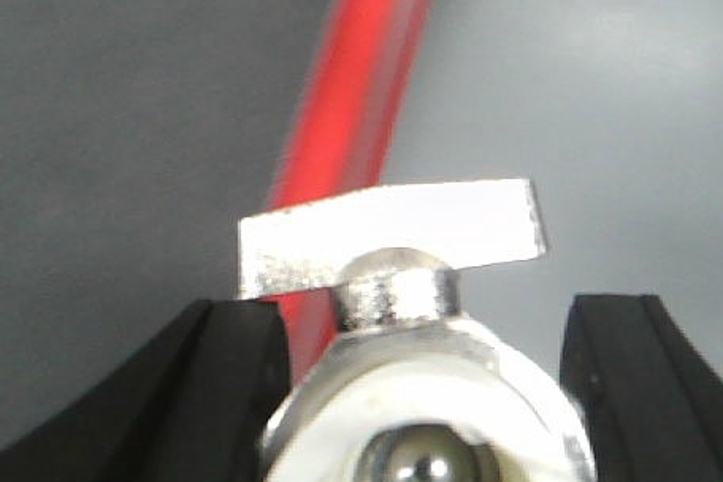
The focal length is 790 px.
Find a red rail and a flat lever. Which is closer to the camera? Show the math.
Red rail: at (370, 49), depth ≈ 49.8 cm
Flat lever: at (392, 237), depth ≈ 13.2 cm
Compare the depths: 13.2 < 49.8
Answer: flat lever
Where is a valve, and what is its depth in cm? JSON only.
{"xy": [424, 422], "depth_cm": 10.2}
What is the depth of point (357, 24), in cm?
51.0
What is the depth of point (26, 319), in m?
0.419
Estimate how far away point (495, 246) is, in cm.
13.3
